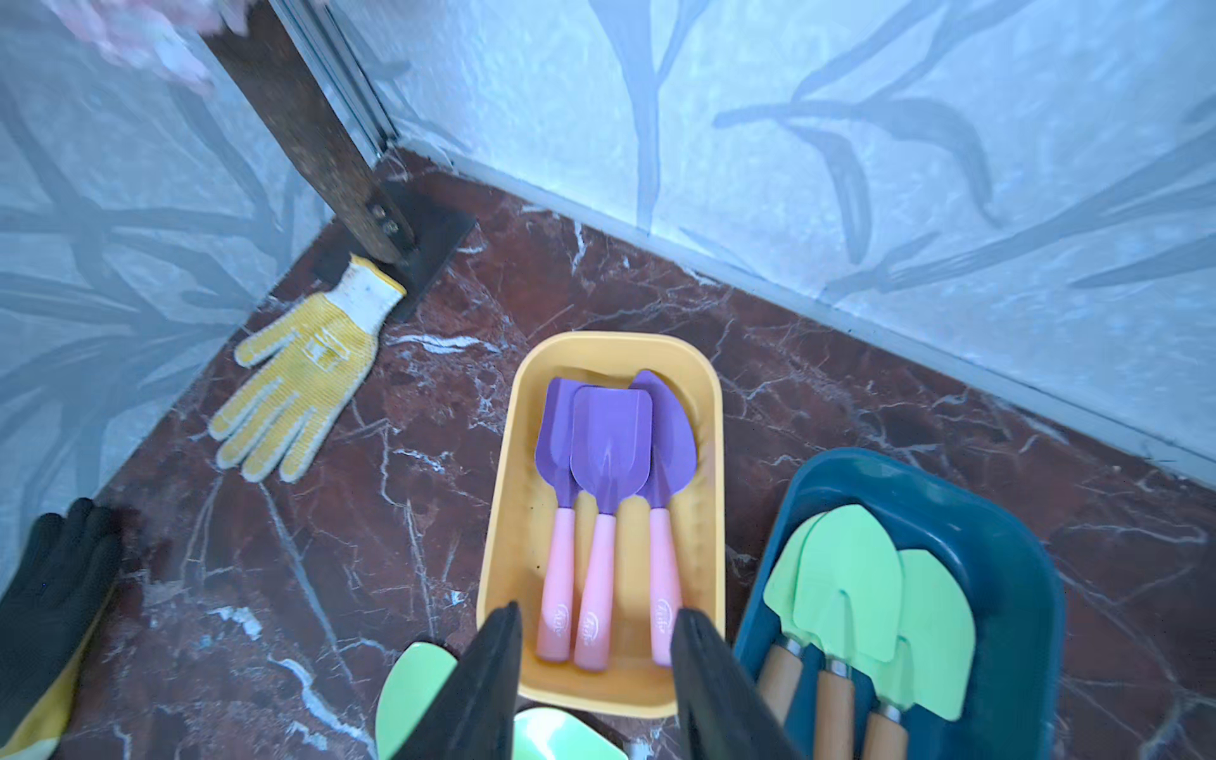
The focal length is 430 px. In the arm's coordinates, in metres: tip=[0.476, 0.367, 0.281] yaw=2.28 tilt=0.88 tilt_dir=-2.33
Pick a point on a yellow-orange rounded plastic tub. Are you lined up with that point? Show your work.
Yellow-orange rounded plastic tub: at (714, 422)
Where the gripper would land if lowered vertically: (636, 594)
Gap right in the image ~ 0.063 m
Gap up in the image ~ 0.112 m
Image right, in the arm's axes = (cos(yaw), sin(yaw)) = (cos(2.28), sin(2.28)) = (-0.651, 0.759)
Image up, in the arm's axes = (-sin(yaw), cos(yaw)) = (-0.759, -0.651)
Move = gap right * image right + gap up * image up = 0.063 * (-0.651, 0.759) + 0.112 * (-0.759, -0.651) = (-0.126, -0.025) m
New position = tip + move = (0.476, 0.367) + (-0.126, -0.025) = (0.350, 0.342) m
Length of the move = sqrt((-0.126)**2 + (-0.025)**2) = 0.128 m
Lined up (within 0.02 m)? 0.128 >= 0.02, so no
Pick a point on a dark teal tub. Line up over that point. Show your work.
Dark teal tub: at (1026, 546)
Where the gripper would land if lowered vertically: (636, 594)
Gap right in the image ~ 0.255 m
Gap up in the image ~ 0.030 m
Image right, in the arm's axes = (cos(yaw), sin(yaw)) = (cos(2.28), sin(2.28)) = (-0.651, 0.759)
Image up, in the arm's axes = (-sin(yaw), cos(yaw)) = (-0.759, -0.651)
Move = gap right * image right + gap up * image up = 0.255 * (-0.651, 0.759) + 0.030 * (-0.759, -0.651) = (-0.189, 0.174) m
New position = tip + move = (0.476, 0.367) + (-0.189, 0.174) = (0.287, 0.541) m
Length of the move = sqrt((-0.189)**2 + 0.174**2) = 0.257 m
Lined up to begin with (within 0.02 m)? 0.257 >= 0.02, so no
